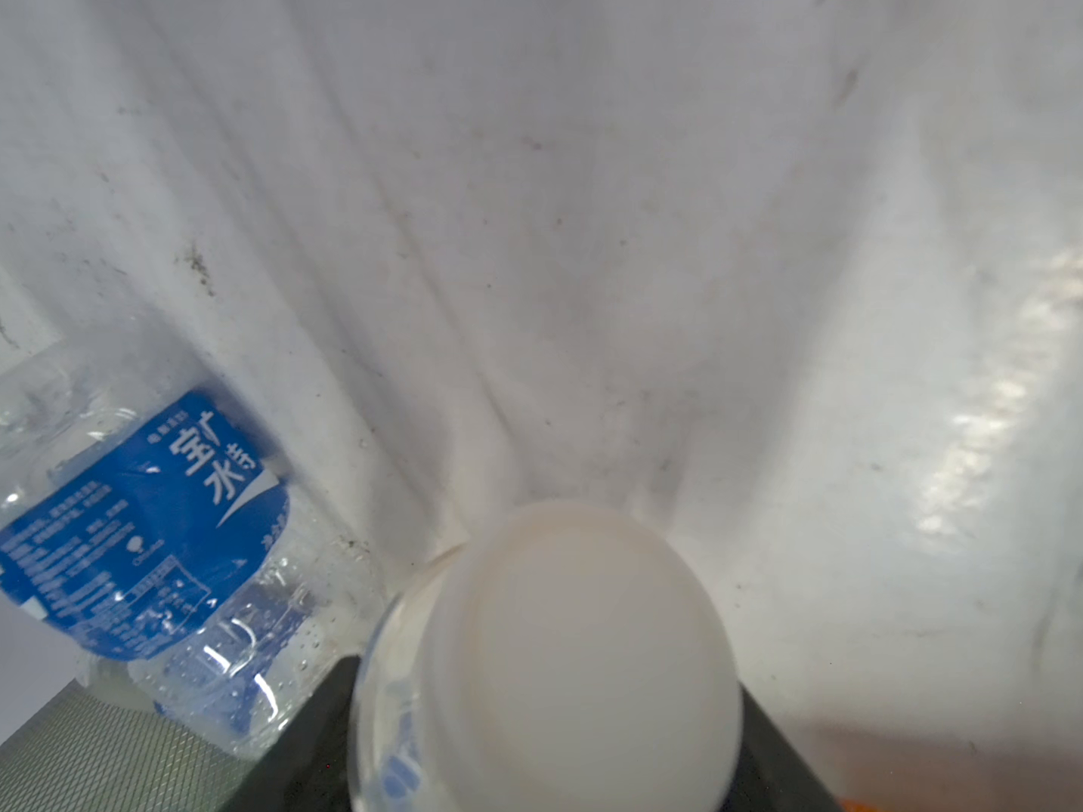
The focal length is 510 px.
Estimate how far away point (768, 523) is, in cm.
9.8
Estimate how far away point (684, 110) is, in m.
0.07
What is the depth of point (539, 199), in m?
0.08
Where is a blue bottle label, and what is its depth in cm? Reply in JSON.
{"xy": [121, 561], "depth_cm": 12.4}
